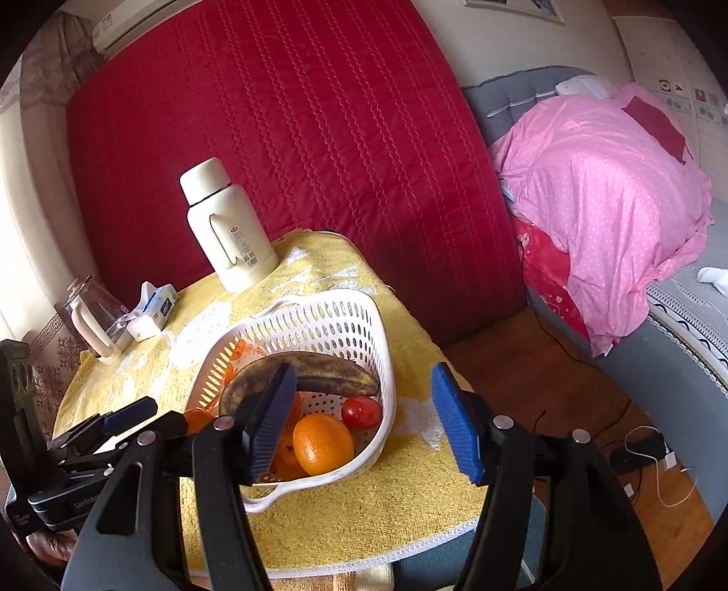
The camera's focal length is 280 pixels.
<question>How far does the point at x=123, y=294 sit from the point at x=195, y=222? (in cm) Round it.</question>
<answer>About 94 cm</answer>
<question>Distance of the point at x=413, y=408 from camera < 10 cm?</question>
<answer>No</answer>
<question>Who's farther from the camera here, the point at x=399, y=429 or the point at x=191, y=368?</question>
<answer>The point at x=191, y=368</answer>
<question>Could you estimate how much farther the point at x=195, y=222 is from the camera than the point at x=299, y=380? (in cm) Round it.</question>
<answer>About 23 cm</answer>
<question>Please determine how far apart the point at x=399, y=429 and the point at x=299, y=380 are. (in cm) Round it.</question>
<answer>About 9 cm</answer>
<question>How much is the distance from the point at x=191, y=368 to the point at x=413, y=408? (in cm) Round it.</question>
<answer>About 31 cm</answer>
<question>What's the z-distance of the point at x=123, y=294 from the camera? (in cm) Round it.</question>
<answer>About 93 cm</answer>
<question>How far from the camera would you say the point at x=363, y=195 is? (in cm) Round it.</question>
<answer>About 94 cm</answer>
